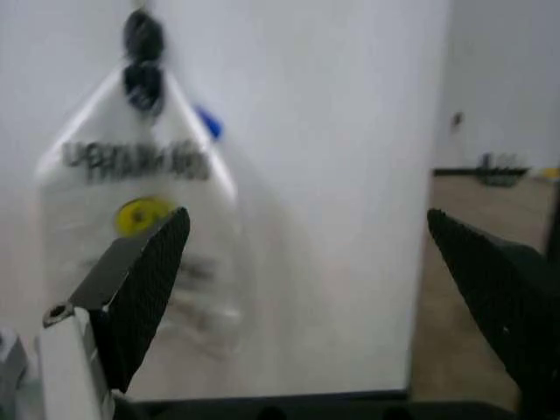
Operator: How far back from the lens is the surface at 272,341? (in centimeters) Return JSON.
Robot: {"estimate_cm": 58.7}
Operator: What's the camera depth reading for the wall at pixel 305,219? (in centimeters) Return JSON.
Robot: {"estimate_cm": 53.6}
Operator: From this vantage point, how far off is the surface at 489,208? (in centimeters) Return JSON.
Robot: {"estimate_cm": 191.8}
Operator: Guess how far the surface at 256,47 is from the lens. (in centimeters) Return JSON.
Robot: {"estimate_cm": 46.8}
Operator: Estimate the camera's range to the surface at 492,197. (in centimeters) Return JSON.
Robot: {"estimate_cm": 214.9}
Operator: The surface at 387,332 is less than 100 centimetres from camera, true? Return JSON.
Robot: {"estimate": true}
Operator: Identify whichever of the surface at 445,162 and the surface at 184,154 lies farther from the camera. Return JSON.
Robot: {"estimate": "surface at 445,162"}
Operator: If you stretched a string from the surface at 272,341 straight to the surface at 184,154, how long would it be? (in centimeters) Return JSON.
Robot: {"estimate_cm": 33.3}
